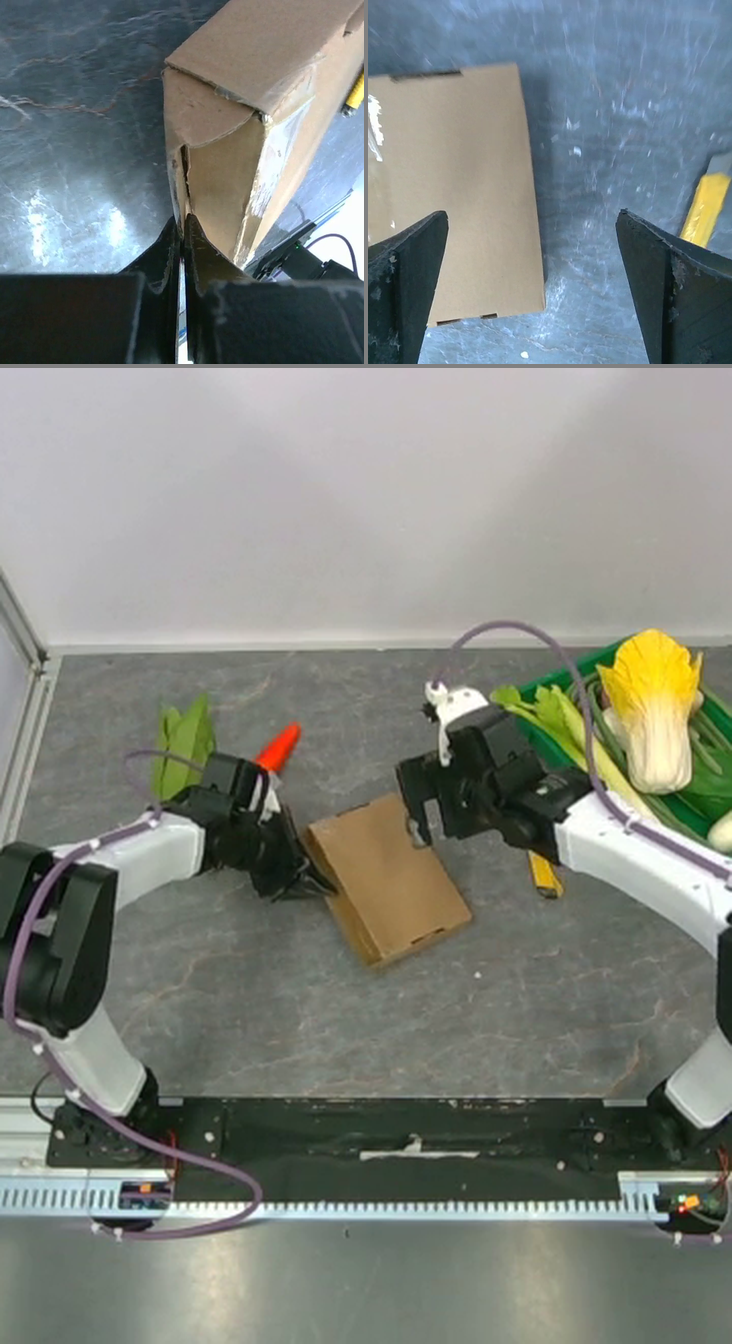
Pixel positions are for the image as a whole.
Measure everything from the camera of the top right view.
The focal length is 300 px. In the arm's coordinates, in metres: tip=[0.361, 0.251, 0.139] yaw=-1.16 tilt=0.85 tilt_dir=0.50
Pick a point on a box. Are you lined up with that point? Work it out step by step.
Box: pixel (439, 182)
Going straight down, the gripper lands at: (544, 197)
Error right in the picture ~ -0.078 m
Error up in the picture ~ 0.016 m
Picture right, in the arm's axes = (cos(yaw), sin(yaw)) = (cos(-1.16), sin(-1.16)) = (0.399, -0.917)
Picture up, in the arm's axes = (-sin(yaw), cos(yaw)) = (0.917, 0.399)
Move = error right * picture right + error up * picture up = -0.078 * (0.399, -0.917) + 0.016 * (0.917, 0.399) = (-0.016, 0.078) m
Target = tip + move = (0.361, 0.251) + (-0.016, 0.078) = (0.345, 0.329) m
Length of the move = sqrt((-0.016)**2 + 0.078**2) = 0.080 m
Lined up (within 0.02 m)? 0.080 >= 0.02, so no
